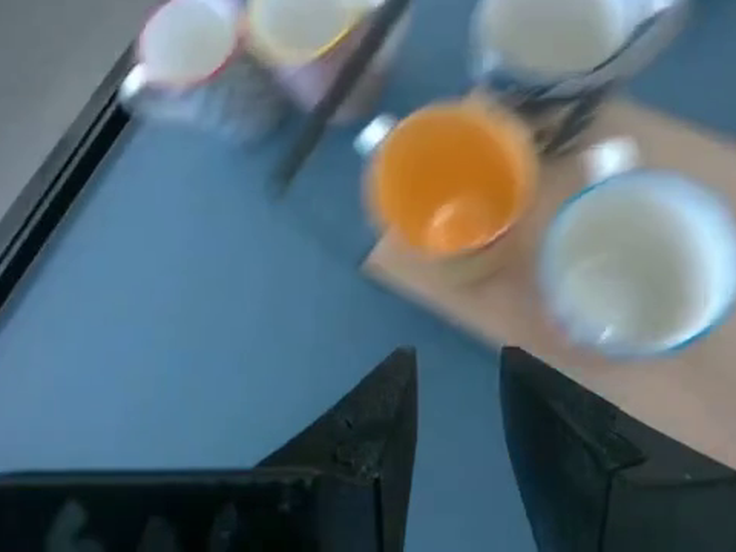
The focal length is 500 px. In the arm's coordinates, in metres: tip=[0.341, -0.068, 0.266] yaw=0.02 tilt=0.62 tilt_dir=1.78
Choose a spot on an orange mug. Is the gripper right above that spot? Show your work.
Orange mug: at (448, 172)
Spot straight below the gripper: (479, 399)
Error right in the image ≈ -0.011 m
Error up in the image ≈ 0.115 m
Image right, in the arm's axes = (cos(yaw), sin(yaw)) = (cos(0.02), sin(0.02)) = (1.000, 0.020)
Image up, in the arm's axes = (-sin(yaw), cos(yaw)) = (-0.020, 1.000)
Move = error right * image right + error up * image up = -0.011 * (1.000, 0.020) + 0.115 * (-0.020, 1.000) = (-0.013, 0.115) m
Target = tip + move = (0.341, -0.068) + (-0.013, 0.115) = (0.328, 0.047) m
Length of the move = sqrt((-0.013)^2 + 0.115^2) = 0.116 m
Lined up (within 0.02 m)? 0.116 >= 0.02, so no
